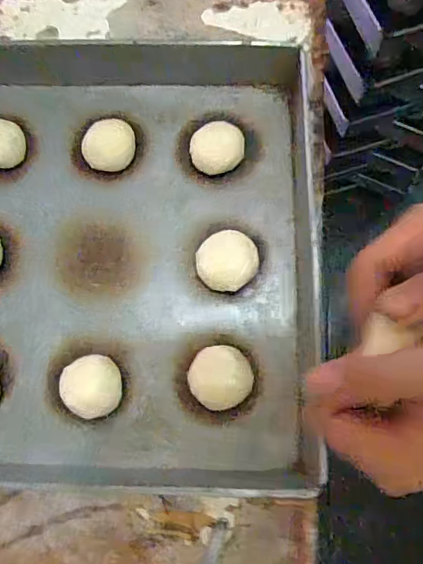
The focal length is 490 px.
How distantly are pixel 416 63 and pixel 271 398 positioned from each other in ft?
2.110

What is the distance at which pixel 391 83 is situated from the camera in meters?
0.823

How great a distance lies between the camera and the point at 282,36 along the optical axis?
1.777 ft

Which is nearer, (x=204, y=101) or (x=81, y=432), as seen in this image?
(x=81, y=432)

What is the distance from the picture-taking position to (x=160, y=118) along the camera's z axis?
20.53 inches

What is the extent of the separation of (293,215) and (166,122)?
170mm

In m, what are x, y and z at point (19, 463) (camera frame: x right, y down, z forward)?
(-0.174, 0.165, 0.451)

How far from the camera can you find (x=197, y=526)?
44.0cm

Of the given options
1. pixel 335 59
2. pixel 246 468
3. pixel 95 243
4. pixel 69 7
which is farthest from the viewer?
pixel 335 59

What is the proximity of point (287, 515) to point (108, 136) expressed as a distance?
397mm

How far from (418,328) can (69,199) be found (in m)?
0.369

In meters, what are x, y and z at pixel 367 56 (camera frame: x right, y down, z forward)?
(0.256, -0.369, 0.791)

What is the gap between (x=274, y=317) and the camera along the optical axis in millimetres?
472

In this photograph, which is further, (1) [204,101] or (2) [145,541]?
(1) [204,101]

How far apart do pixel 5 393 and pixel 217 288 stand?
0.222 m

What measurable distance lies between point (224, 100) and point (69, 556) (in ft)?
1.525

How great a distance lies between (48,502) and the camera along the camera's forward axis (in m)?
0.447

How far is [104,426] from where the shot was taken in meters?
0.456

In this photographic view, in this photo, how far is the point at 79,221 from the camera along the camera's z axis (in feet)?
1.616

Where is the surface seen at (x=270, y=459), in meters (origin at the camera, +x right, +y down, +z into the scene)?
(0.050, 0.152, 0.433)

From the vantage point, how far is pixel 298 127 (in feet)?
1.699

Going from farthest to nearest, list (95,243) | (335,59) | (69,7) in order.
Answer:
(335,59) → (69,7) → (95,243)

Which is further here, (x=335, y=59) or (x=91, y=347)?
(x=335, y=59)
